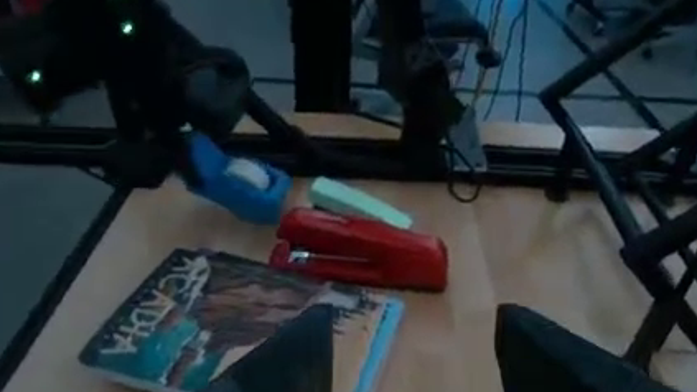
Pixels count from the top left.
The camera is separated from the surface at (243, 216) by 62 centimetres.
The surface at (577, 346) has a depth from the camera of 8 centimetres.
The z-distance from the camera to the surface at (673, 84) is 303 centimetres.
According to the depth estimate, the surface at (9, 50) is 45 centimetres from the camera.
